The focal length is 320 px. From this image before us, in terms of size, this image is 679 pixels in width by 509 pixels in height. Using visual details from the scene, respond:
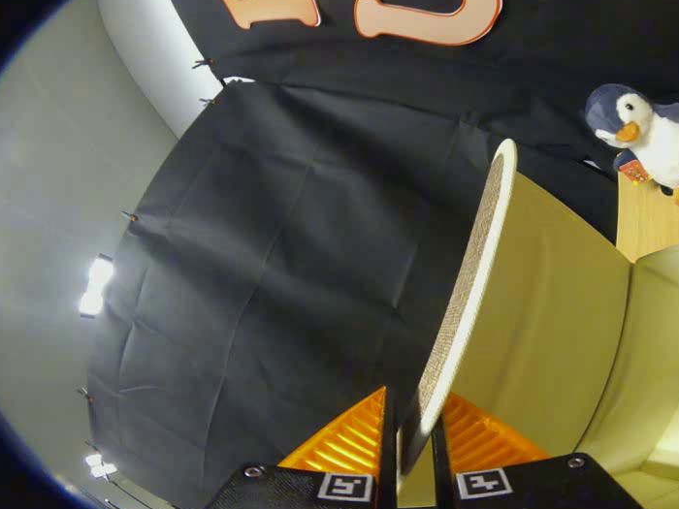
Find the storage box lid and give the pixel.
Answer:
[544, 322]

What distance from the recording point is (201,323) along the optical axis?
857 mm

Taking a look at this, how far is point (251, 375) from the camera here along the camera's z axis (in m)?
0.797

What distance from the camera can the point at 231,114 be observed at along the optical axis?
1.047m

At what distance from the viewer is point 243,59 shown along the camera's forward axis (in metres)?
0.876

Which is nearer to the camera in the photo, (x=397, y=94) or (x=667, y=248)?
(x=667, y=248)

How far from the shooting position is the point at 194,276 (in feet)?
2.947

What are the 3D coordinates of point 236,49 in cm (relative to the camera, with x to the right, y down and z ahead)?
(-40.3, -77.9, 82.5)

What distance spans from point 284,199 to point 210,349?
0.543 metres

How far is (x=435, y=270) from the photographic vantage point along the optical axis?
791mm

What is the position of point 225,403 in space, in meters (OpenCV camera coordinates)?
(-0.354, 0.481, 0.787)

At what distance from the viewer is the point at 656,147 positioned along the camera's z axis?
9.19 inches

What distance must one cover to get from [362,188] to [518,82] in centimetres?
53.3

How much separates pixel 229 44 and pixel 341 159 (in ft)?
2.122

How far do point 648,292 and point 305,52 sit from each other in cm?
100.4

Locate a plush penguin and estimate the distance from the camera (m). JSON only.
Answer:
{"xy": [656, 143], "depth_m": 0.229}

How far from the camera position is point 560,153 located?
67.3 cm

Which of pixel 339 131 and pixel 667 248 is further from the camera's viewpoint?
pixel 339 131

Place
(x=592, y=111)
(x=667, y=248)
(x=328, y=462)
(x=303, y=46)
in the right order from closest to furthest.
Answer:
(x=328, y=462) → (x=667, y=248) → (x=592, y=111) → (x=303, y=46)
